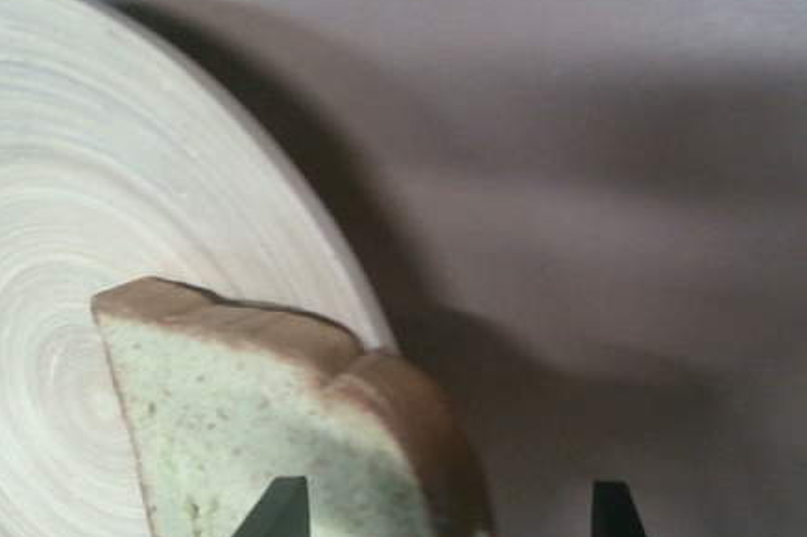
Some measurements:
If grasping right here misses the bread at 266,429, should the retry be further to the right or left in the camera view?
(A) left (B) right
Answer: A
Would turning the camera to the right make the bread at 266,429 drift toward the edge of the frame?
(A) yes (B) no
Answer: A
